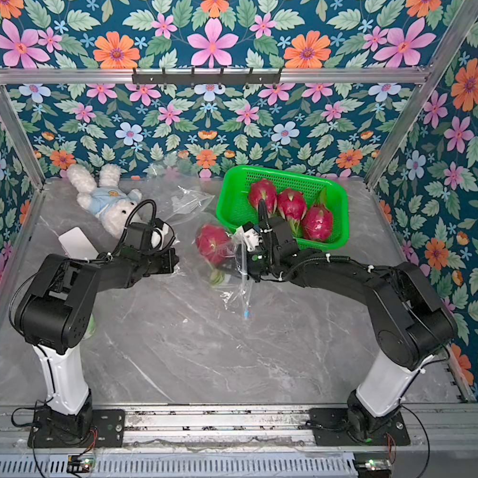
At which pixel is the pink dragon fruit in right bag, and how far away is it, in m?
(292, 203), 1.045 m
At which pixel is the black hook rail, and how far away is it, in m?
(163, 78), 0.927 m
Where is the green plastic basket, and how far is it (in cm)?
(234, 206), 114.0 cm
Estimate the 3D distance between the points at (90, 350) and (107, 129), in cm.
64.6
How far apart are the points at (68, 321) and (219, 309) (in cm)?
50.4
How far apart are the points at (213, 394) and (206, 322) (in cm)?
16.6
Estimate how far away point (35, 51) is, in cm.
90.3
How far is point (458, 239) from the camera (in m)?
0.881
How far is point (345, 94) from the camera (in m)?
1.012
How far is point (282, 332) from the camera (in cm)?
88.7
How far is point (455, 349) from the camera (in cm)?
89.1
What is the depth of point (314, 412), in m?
0.766
